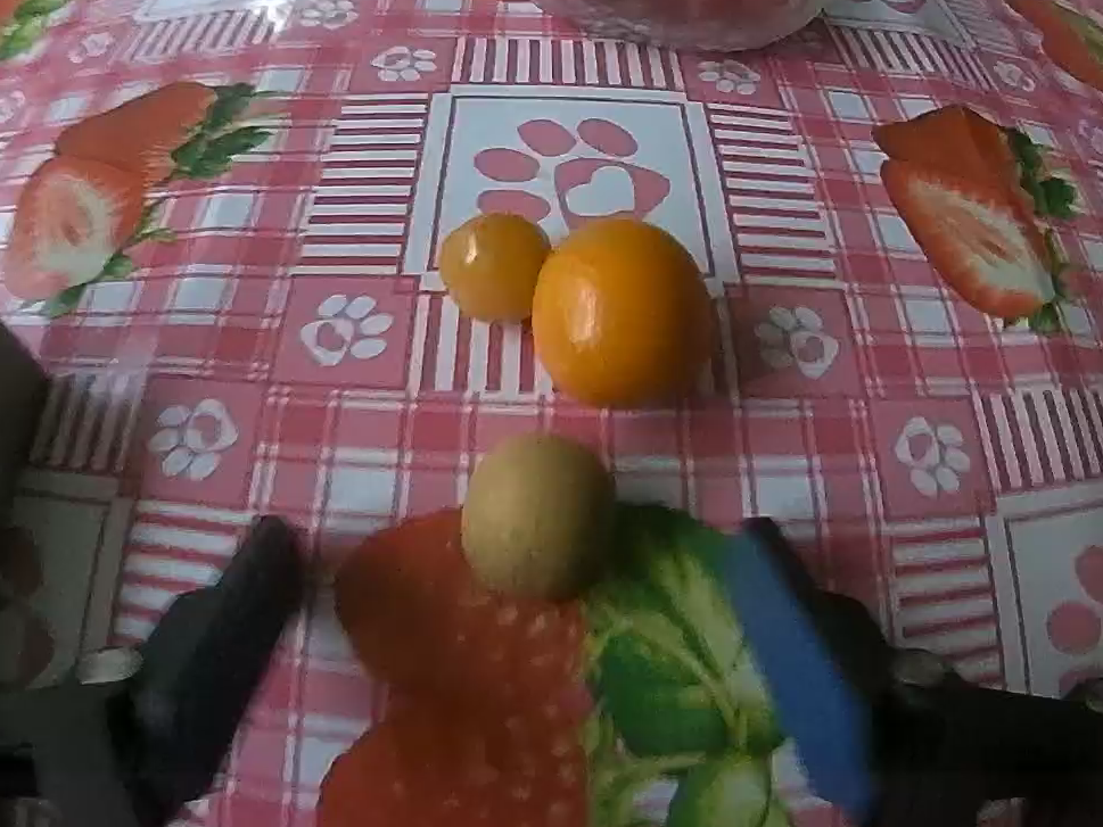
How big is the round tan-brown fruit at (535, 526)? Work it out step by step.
Actual span ~ 2.6 cm
Edge pixels: (526, 596), (547, 435)
Apparent span = sqrt((547 - 526)**2 + (596 - 435)**2) = 162 px
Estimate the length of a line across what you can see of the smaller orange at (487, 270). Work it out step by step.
Actual span ~ 2.2 cm
Edge pixels: (473, 317), (506, 213)
Apparent span = sqrt((506 - 473)**2 + (317 - 213)**2) = 109 px
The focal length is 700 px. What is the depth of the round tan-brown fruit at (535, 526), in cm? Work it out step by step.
Distance = focal length * actual span / apparent span = 700 * 2.6 / 162 = 11.2 cm
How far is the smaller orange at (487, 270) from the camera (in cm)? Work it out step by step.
Distance = focal length * actual span / apparent span = 700 * 2.2 / 109 = 14.1 cm
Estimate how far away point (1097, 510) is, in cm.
11.9
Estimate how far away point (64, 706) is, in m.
0.061
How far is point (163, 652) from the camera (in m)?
0.072
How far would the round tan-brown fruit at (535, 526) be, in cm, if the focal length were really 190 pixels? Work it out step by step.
Distance = focal length * actual span / apparent span = 190 * 2.6 / 162 = 3.0 cm
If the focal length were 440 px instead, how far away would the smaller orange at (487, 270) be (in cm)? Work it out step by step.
Distance = focal length * actual span / apparent span = 440 * 2.2 / 109 = 8.9 cm
